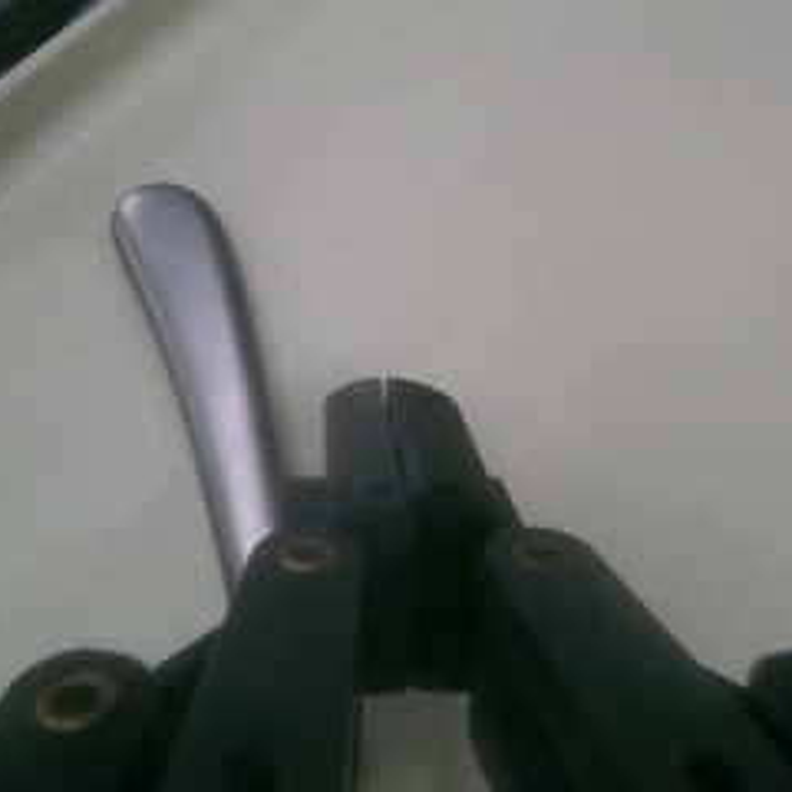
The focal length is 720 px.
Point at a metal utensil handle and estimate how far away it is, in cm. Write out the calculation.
Location: (193, 351)
Edges: (177, 394), (261, 366)
Span in pixels = √((261 - 177)² + (394 - 366)²) = 89 px
Actual span ≈ 1.5 cm
Distance = focal length · actual span / span in pixels = 720 · 1.5 / 89 = 12.1 cm
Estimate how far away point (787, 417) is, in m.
0.12
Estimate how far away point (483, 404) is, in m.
0.12
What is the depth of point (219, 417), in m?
0.11
